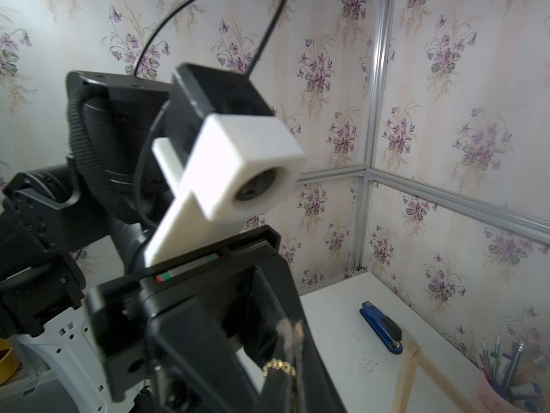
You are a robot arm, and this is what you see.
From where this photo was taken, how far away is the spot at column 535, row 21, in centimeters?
39.4 centimeters
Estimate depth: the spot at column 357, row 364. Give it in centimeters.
58.9 centimeters
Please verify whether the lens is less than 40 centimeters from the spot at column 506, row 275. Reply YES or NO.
NO
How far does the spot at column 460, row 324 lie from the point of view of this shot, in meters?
0.607 meters
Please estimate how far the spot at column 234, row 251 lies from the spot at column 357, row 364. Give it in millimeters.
628 millimeters
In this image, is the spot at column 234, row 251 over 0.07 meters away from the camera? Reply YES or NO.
YES
